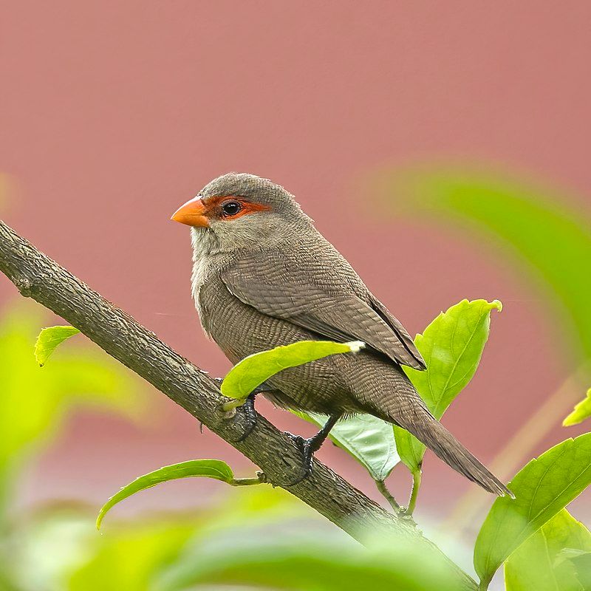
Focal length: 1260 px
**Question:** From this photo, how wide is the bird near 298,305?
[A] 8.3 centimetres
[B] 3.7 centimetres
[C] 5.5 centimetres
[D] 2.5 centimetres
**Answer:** B

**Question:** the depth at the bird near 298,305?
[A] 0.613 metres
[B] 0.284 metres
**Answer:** B

